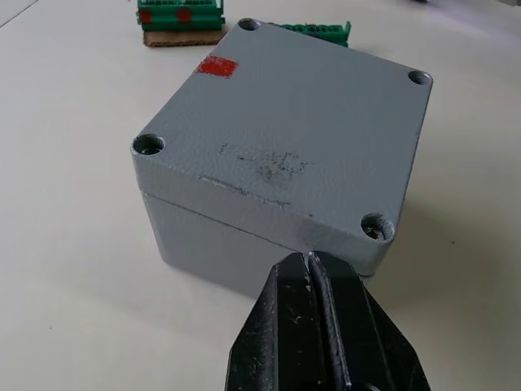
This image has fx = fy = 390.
Operator: Would a robot be mistaken if it reported that the green connector appears left of the green terminal block at [177, 19] in the camera image?
Robot: yes
Operator: Moving the green terminal block at [177, 19] the least distance sideways to touch a side border, which border, left or right, would it touch?
Robot: left
